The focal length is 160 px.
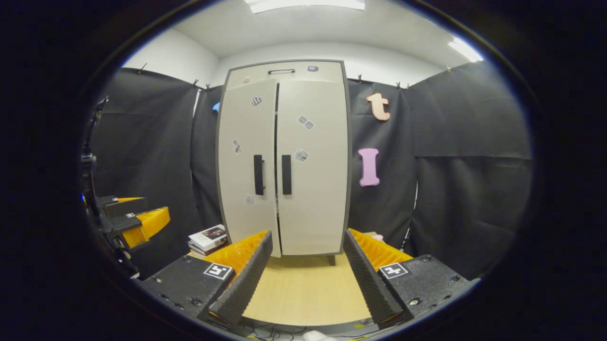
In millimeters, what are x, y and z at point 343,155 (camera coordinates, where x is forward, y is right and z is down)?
(504, 134, -74)

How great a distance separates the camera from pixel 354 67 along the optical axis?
945 millimetres

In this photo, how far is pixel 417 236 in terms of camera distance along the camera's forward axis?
942 millimetres

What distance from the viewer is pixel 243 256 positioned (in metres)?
0.09

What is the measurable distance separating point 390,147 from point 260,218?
1048 mm

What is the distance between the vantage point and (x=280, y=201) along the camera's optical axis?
0.49m

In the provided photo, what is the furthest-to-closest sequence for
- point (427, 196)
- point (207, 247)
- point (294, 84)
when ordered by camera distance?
point (427, 196) → point (207, 247) → point (294, 84)

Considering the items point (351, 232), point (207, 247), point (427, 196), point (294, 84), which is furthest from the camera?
point (427, 196)

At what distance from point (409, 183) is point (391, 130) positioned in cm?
50.3

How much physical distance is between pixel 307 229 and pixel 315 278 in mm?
295

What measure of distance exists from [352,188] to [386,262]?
3.366ft

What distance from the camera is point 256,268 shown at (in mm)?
91

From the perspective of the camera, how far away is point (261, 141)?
1.544 feet

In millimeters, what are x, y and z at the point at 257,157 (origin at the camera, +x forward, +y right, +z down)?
(476, -153, -61)

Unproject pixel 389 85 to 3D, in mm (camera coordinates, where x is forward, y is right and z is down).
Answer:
(939, 734, -868)

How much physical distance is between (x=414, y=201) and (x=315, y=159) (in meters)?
1.11

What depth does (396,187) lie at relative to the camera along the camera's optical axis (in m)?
1.03

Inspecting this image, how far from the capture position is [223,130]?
0.50 m

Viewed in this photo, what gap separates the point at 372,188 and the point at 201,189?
131.7 cm

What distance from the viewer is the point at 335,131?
1.602 ft

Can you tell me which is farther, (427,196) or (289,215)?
(427,196)

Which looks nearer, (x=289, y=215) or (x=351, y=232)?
(x=351, y=232)
